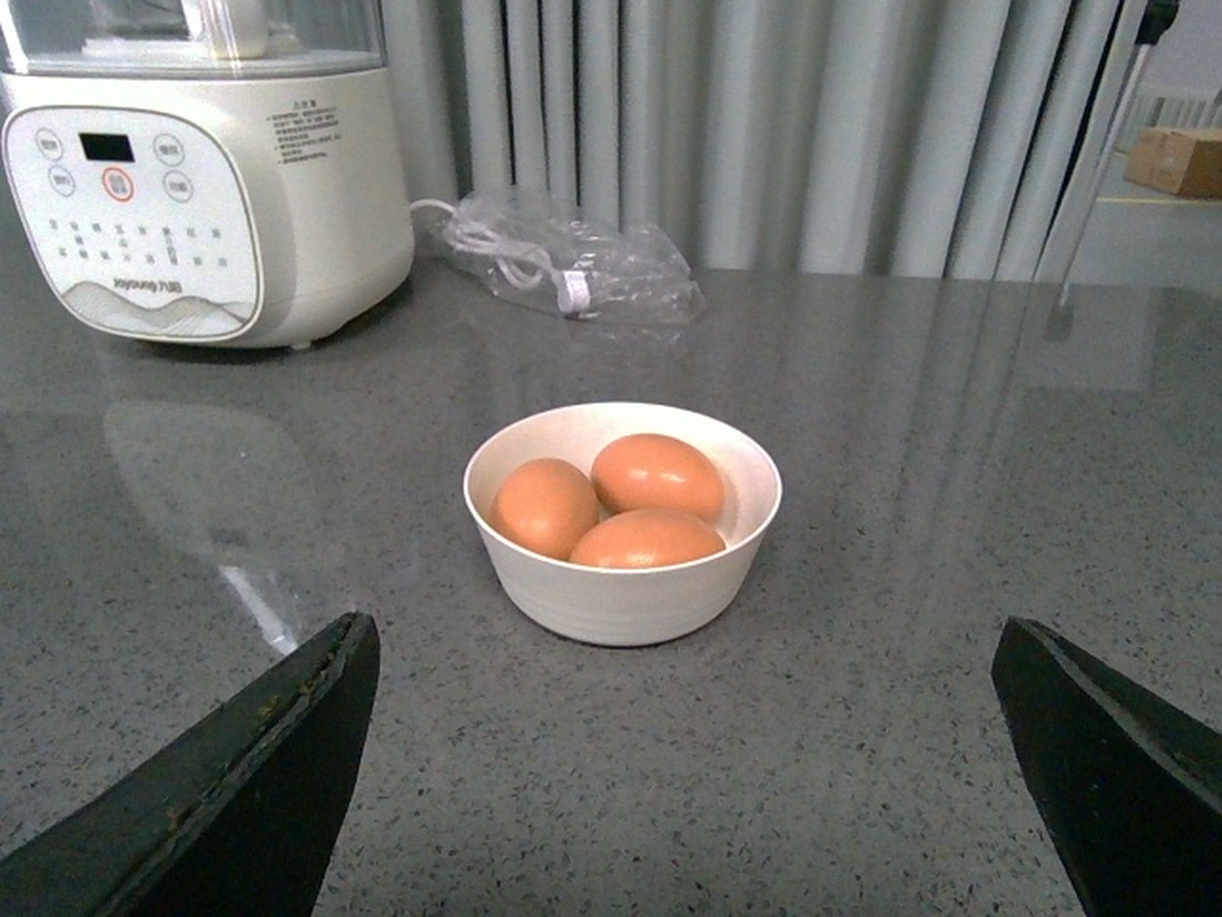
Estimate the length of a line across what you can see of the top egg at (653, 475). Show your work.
True size ~ 5.3 cm
Edges: (593, 469), (722, 482)
Size in pixels = sqrt((722 - 593)**2 + (482 - 469)**2) = 130 px
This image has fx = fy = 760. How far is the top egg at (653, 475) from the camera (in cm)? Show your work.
Distance from the camera = focal length * true size / size in pixels = 760 * 5.3 / 130 = 31.0 cm
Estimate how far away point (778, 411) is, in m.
0.444
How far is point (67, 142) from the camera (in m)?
0.415
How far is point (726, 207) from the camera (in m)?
0.683
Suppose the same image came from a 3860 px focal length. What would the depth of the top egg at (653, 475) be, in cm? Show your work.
Distance from the camera = focal length * true size / size in pixels = 3860 * 5.3 / 130 = 157.4 cm
